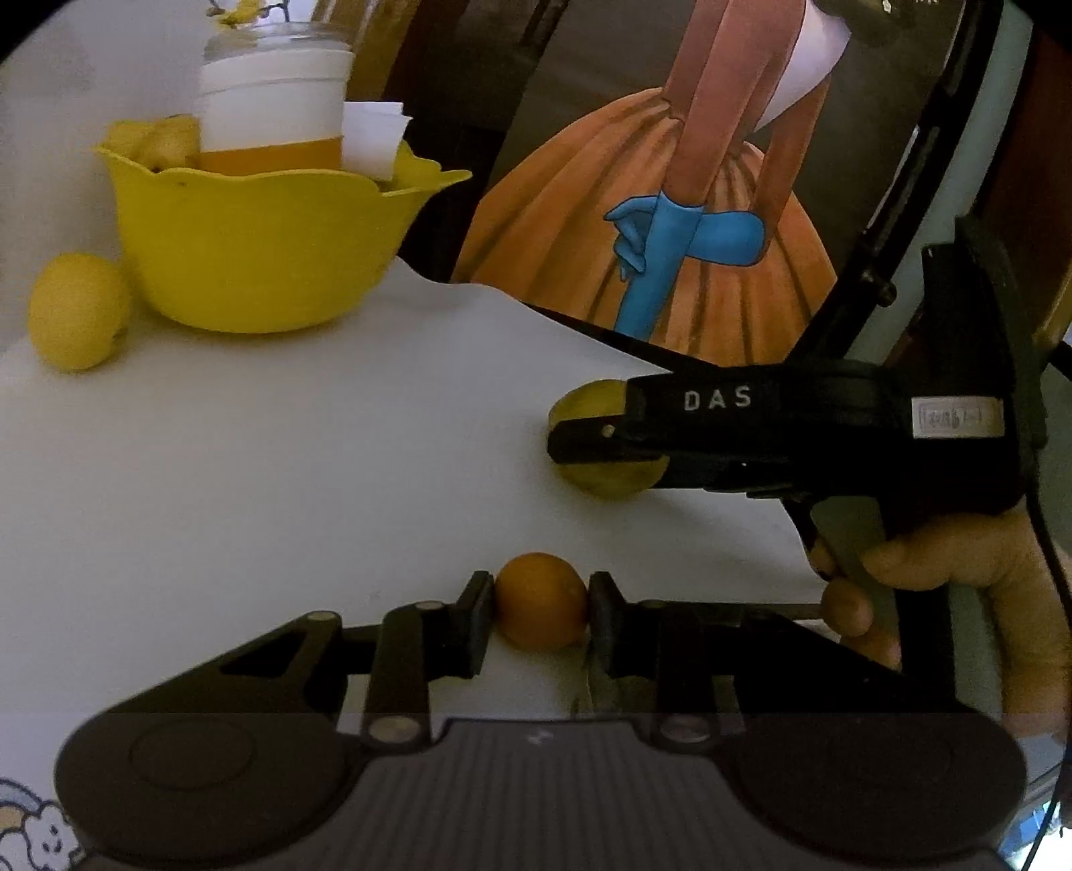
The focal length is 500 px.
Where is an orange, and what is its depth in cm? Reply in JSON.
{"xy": [541, 597], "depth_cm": 14.5}
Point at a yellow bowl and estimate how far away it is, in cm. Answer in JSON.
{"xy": [273, 252], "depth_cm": 18.0}
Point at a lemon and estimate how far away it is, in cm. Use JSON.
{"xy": [601, 397], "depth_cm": 22.0}
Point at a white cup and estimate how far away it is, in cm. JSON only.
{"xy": [374, 134], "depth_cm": 23.1}
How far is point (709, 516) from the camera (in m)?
0.270
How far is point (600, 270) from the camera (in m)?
0.634
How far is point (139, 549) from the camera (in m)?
0.123
